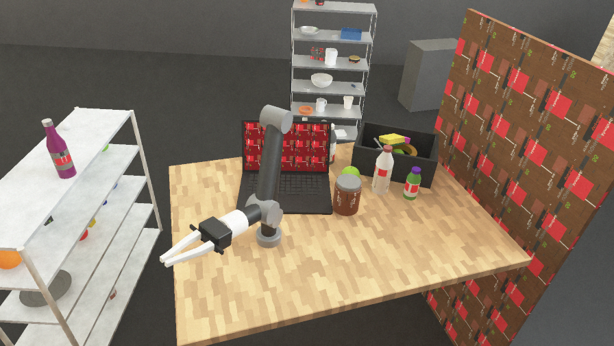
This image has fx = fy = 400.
(1) What's the camera's distance to the sponge at [392, 139], in feet?
Solution: 4.7 feet
(2) Measure the jar at [347, 194] to the bottle at [412, 184], straight line. Measure in feet.
Solution: 0.8 feet
(3) From this vantage point, how far off is the laptop at [297, 167], in feet?
Solution: 4.8 feet
